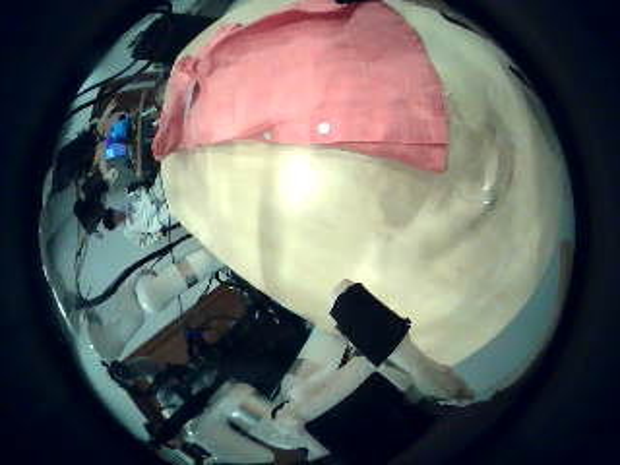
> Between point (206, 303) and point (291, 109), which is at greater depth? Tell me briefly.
Point (206, 303), by depth.
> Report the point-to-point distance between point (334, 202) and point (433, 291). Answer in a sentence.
I get 18 cm.
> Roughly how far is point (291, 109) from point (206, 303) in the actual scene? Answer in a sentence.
My estimate is 192 cm.
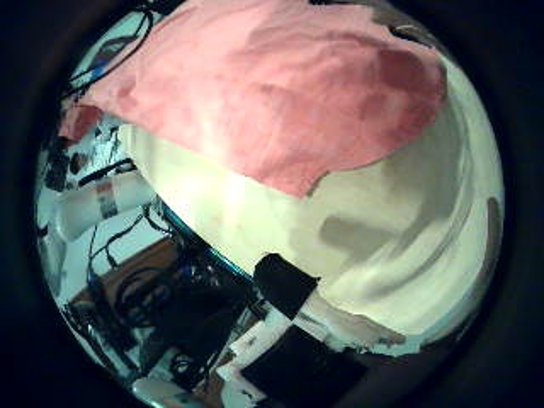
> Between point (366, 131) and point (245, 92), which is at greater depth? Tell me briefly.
Point (245, 92), by depth.
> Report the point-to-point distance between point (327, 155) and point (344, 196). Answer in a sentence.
I get 3 cm.
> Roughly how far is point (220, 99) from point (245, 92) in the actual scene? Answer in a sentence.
My estimate is 3 cm.
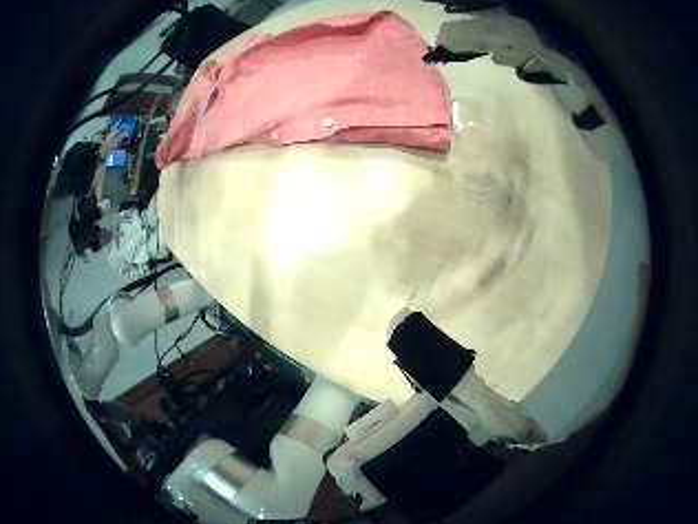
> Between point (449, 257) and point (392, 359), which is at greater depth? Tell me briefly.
Point (392, 359), by depth.
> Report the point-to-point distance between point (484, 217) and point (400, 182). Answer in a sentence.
I get 9 cm.
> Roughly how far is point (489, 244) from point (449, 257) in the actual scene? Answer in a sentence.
My estimate is 5 cm.
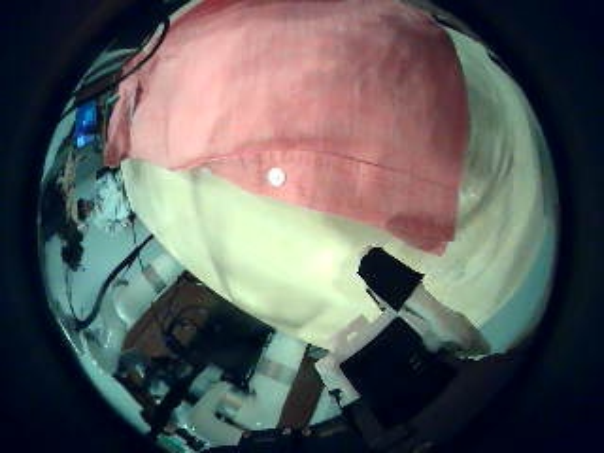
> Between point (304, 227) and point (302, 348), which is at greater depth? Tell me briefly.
Point (302, 348), by depth.
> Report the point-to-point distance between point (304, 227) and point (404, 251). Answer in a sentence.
I get 9 cm.
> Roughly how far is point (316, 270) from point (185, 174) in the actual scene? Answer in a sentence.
My estimate is 21 cm.
